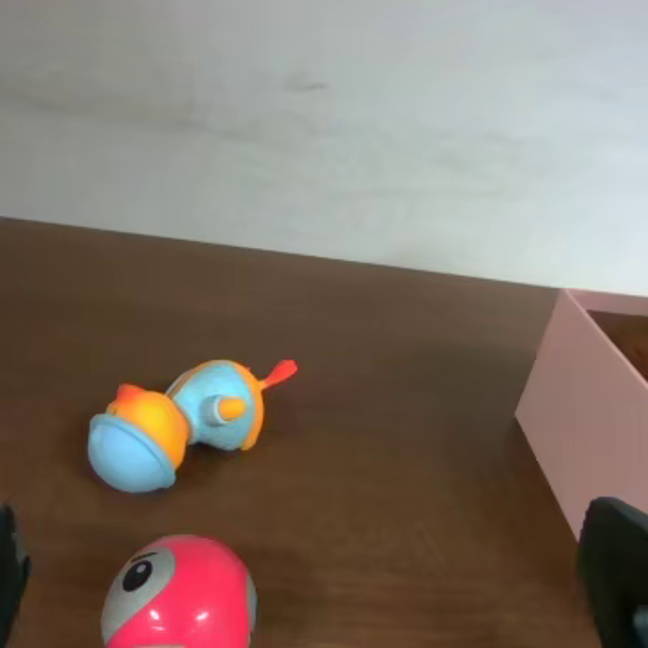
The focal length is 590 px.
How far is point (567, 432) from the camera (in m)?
0.342
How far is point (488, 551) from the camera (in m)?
0.313
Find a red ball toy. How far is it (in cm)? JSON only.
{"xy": [179, 591], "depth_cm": 21.3}
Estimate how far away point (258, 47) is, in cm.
53.8
